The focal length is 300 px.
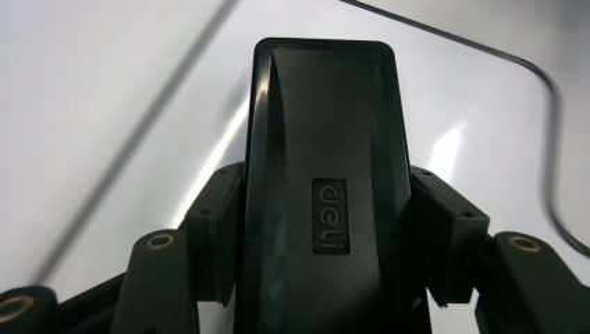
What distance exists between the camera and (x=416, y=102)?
0.445ft

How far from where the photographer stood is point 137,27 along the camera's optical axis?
5.80 inches

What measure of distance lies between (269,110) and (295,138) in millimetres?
12

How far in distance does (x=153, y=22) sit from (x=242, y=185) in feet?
0.379

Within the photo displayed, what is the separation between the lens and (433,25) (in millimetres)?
157

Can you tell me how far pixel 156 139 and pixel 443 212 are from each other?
10.8 cm

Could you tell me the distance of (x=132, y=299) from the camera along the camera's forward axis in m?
0.048

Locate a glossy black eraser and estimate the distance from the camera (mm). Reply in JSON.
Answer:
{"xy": [323, 181], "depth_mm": 79}

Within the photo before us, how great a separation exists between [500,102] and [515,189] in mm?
42

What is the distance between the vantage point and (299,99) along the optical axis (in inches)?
3.50

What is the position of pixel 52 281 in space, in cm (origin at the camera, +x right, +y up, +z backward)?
(-8.4, -4.0, -10.4)

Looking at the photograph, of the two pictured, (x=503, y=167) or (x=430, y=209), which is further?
(x=503, y=167)

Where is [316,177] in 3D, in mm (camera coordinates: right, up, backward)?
(6, -3, -80)

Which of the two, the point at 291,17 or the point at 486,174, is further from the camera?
the point at 291,17

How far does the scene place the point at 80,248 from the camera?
0.354ft

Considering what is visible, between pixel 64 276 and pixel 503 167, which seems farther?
pixel 503 167

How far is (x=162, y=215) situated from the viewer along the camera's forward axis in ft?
0.370

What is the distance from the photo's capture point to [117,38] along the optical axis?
0.144 m
